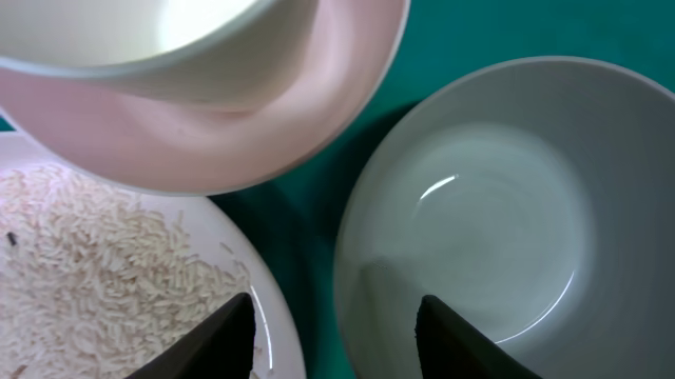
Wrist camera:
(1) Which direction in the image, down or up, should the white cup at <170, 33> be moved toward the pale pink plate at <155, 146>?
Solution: down
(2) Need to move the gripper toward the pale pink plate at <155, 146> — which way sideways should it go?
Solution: left
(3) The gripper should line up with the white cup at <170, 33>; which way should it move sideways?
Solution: left
